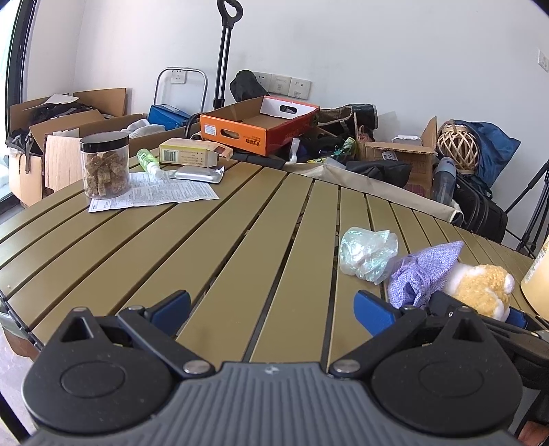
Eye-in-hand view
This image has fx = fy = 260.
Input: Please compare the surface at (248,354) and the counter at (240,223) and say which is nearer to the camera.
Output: the surface at (248,354)
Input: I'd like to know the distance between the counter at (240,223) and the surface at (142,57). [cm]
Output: 130.3 cm
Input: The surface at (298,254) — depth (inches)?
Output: 12.2 in
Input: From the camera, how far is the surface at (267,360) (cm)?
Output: 18.0 cm
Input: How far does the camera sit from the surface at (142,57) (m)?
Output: 1.011 m
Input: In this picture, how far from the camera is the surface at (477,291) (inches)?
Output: 6.4 in
